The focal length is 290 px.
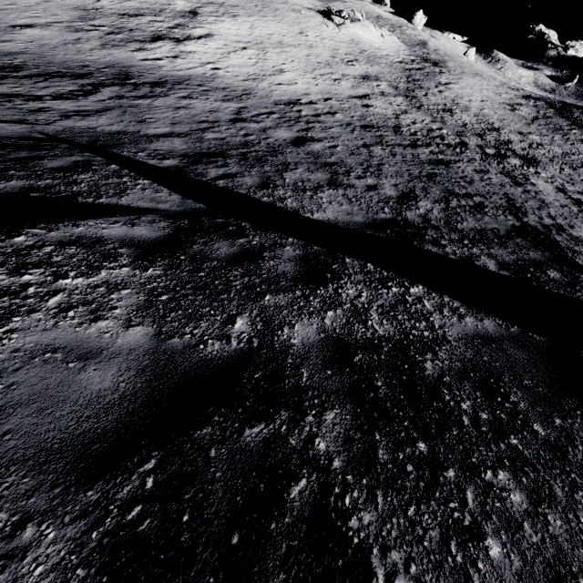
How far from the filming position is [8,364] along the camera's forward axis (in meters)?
1.92

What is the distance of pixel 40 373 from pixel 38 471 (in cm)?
73

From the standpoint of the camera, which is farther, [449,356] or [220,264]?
[220,264]

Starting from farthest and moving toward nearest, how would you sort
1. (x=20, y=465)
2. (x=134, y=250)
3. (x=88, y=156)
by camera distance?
1. (x=88, y=156)
2. (x=134, y=250)
3. (x=20, y=465)

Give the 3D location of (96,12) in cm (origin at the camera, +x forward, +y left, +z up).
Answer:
(2041, 1368, 1955)

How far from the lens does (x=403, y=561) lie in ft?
4.56

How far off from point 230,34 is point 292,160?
21.6 m

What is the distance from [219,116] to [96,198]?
9.35 m

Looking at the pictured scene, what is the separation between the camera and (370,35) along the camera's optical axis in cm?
3356

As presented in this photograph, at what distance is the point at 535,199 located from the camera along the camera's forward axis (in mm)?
10578

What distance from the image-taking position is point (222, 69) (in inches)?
714

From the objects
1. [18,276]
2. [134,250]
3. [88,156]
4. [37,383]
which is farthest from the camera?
[88,156]

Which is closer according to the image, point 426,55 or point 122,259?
point 122,259

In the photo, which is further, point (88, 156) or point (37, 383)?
point (88, 156)

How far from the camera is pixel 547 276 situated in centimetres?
568

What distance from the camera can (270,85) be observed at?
17922 millimetres

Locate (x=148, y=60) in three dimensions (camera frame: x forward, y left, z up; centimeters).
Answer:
(1677, 825, 1328)

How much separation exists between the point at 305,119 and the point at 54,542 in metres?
16.1

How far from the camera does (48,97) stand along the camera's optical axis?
1120 cm

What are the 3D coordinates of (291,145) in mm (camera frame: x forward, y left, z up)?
(11156, 17, 5596)

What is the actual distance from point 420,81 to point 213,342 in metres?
33.6

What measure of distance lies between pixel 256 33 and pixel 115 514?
32431 millimetres

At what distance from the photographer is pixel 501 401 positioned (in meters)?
2.54
